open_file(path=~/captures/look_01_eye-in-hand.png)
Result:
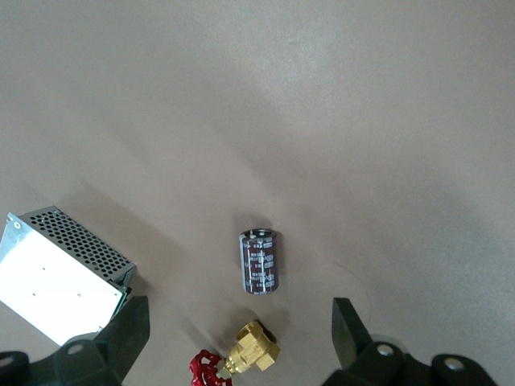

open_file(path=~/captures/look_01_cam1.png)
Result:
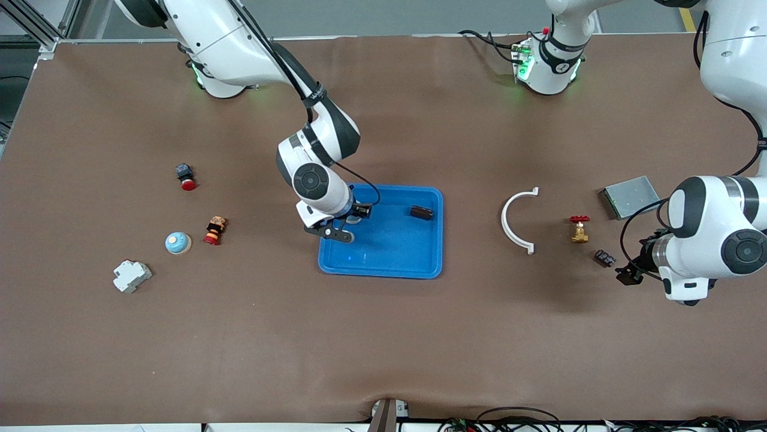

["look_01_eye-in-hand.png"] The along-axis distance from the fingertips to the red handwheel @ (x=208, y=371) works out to 0.102 m.
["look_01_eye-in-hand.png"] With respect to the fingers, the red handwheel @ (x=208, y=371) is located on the left.
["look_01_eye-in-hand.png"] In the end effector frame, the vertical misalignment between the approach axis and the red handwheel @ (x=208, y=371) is 0.103 m down.
